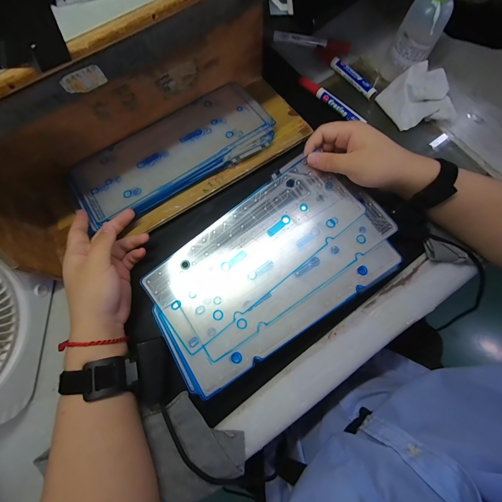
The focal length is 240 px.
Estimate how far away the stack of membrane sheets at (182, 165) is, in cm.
36.4
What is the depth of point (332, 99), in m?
0.395
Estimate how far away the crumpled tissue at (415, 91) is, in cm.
38.7
